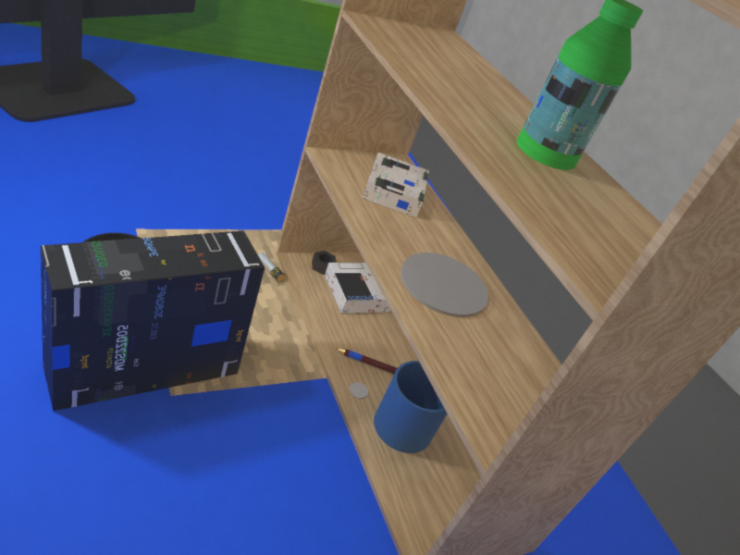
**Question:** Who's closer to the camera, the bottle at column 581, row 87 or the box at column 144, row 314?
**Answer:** the bottle

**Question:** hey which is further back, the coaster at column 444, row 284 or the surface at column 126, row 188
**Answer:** the surface at column 126, row 188

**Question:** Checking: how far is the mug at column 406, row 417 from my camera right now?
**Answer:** about 69.3 centimetres

